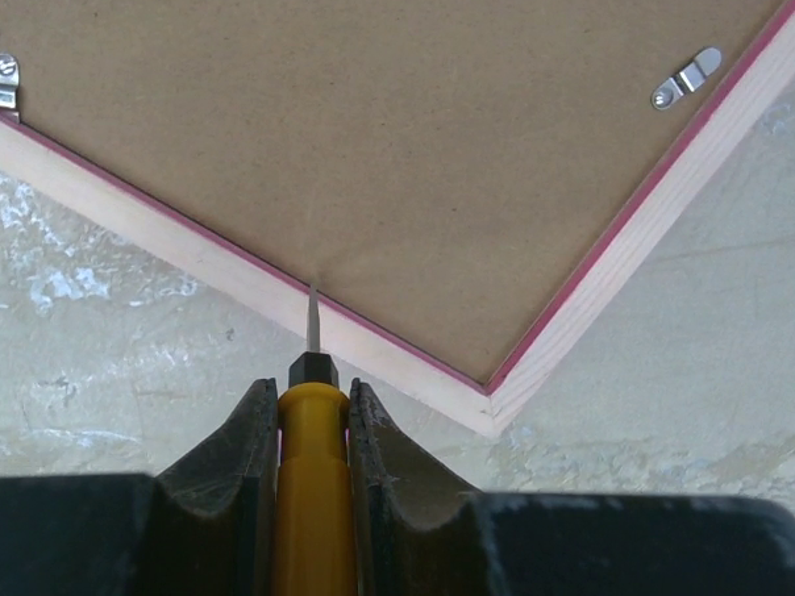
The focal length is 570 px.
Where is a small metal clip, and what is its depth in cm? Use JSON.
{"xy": [683, 83], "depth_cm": 17.8}
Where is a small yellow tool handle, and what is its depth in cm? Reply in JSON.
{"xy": [315, 538], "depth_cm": 9.7}
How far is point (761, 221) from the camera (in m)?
0.207
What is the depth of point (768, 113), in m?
0.193
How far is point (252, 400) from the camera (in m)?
0.124
